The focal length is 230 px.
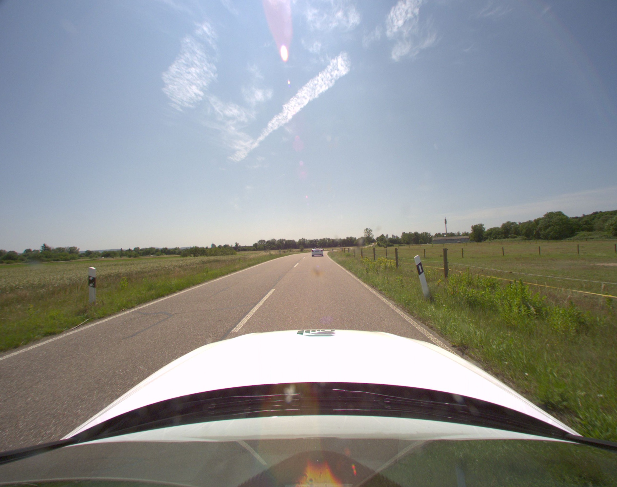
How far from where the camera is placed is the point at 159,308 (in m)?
5.89

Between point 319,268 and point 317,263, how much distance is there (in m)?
4.55

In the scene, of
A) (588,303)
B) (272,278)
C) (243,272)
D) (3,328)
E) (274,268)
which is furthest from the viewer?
(274,268)

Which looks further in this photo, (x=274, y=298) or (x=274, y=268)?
(x=274, y=268)

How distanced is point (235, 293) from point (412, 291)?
5401 millimetres

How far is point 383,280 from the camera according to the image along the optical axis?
807cm

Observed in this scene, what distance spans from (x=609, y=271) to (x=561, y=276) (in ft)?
10.5

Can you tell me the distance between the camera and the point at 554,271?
39.7ft

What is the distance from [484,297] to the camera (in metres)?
4.68

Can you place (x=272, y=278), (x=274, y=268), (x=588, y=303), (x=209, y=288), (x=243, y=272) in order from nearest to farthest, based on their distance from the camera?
(x=588, y=303)
(x=209, y=288)
(x=272, y=278)
(x=243, y=272)
(x=274, y=268)

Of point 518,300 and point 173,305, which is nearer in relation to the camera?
point 518,300

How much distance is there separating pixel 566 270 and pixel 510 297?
1207cm

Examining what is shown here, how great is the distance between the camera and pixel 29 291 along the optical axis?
29.5 feet

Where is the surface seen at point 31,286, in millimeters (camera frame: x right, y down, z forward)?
(-12784, 2005, 10501)

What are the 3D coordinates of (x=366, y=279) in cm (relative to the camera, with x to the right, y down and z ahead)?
(215, 148, 924)

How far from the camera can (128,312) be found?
5643 mm

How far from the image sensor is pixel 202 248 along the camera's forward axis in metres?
67.5

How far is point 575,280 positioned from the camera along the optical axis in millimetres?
9205

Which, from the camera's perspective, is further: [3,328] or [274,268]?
[274,268]

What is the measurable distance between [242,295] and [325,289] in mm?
2659

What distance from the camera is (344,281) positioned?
943 cm

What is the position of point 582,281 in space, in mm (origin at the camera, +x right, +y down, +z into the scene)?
(10547, 1510, 9038)

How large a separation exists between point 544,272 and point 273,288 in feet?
45.2
